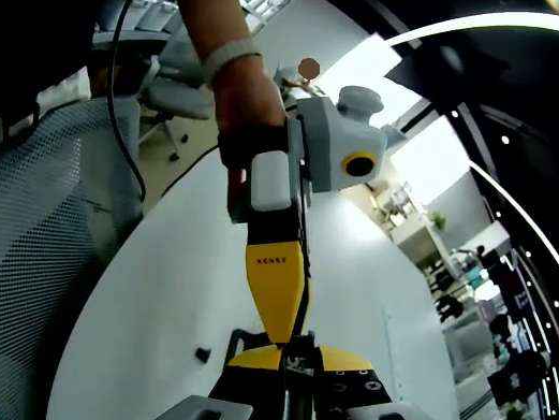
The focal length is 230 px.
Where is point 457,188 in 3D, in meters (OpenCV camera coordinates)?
(3.917, -0.613, 3.917)

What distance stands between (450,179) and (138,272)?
5.389 m

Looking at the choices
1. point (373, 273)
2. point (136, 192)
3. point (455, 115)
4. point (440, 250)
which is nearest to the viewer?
point (136, 192)

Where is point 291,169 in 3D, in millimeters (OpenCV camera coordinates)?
(6, -22, 123)

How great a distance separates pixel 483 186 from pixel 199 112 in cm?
561.1

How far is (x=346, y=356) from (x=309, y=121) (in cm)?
14.1

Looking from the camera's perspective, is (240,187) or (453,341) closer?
(240,187)

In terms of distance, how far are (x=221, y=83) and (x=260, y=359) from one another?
0.205 metres

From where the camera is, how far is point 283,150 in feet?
0.431

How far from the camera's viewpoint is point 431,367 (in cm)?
48.7

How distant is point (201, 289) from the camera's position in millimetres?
263

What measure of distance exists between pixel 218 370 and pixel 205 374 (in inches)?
0.68

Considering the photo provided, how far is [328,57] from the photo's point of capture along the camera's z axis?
3348mm

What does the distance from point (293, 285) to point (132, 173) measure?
9.33 inches

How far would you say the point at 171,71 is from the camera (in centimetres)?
135.3

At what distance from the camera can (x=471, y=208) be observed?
12.943 ft

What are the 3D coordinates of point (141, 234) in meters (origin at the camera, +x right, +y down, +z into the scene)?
(-0.178, 0.026, 0.252)

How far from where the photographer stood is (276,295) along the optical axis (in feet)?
0.351

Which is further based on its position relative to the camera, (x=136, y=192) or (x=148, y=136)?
(x=148, y=136)

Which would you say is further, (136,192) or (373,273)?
(373,273)

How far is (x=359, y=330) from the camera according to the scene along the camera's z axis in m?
0.403

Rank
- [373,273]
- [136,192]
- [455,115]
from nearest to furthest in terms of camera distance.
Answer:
1. [136,192]
2. [373,273]
3. [455,115]

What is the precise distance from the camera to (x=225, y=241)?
1.123ft
